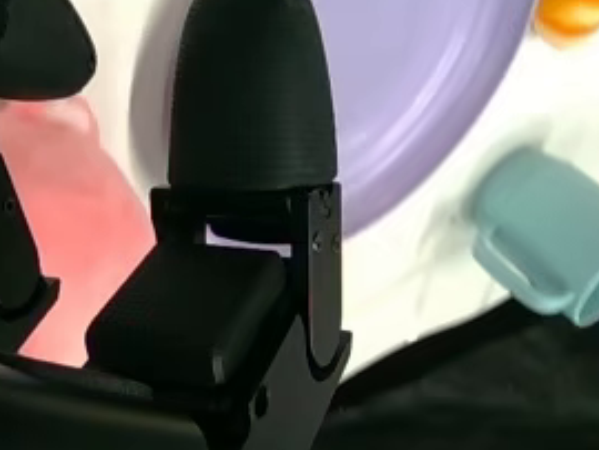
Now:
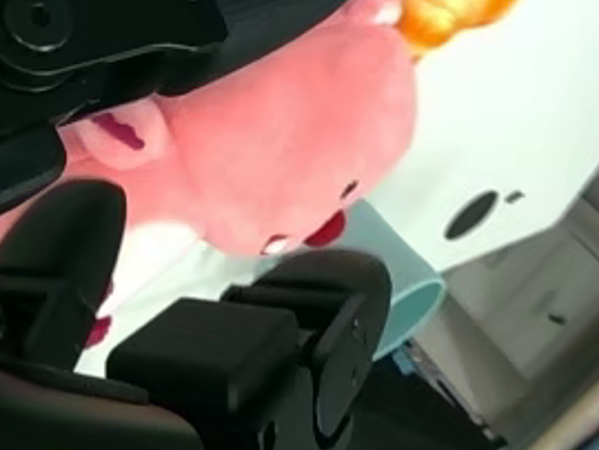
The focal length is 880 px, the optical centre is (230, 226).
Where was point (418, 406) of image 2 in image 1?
out of view
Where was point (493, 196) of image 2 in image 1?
out of view
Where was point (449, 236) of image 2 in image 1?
out of view
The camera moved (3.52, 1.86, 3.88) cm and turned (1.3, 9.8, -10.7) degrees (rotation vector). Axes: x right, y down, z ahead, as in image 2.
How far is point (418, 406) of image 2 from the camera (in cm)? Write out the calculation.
Same point in image 1: out of view, so can't triangulate
Depth by eye ≈ 119.3 cm
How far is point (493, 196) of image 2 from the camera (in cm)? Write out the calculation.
Same point in image 1: out of view, so can't triangulate
Depth by eye ≈ 72.8 cm
